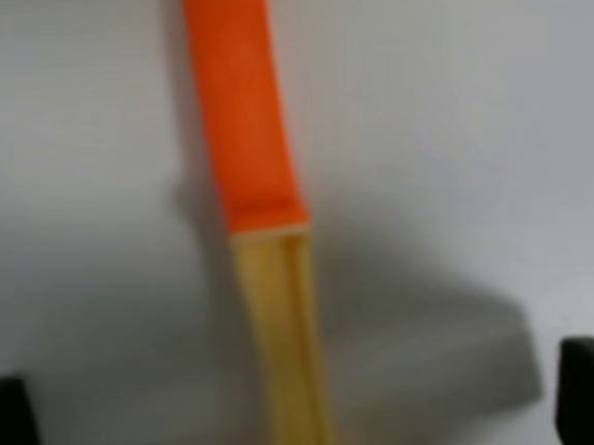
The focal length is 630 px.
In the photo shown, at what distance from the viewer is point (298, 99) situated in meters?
0.113

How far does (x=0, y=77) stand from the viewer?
0.110 m

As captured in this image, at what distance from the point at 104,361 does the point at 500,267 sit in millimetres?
76

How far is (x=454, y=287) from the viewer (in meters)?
0.120

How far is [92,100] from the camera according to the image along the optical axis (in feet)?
0.366

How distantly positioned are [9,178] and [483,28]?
0.289ft

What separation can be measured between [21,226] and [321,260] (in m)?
0.054

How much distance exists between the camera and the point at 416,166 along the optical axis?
0.117 metres

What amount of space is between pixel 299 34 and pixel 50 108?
0.045 metres

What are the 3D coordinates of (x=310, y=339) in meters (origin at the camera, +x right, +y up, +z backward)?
(0.002, -0.021, -0.114)

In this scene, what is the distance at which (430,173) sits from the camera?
11.7 cm

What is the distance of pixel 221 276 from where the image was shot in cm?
11.7

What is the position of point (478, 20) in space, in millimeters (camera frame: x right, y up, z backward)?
(32, 36, -115)

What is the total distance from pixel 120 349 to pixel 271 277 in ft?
0.104

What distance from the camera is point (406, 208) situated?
4.63 inches

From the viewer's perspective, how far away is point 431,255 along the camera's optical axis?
0.119 metres

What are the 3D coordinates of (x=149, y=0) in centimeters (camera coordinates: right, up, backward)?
(-2.5, 3.8, -11.1)

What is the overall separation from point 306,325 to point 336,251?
0.049 feet
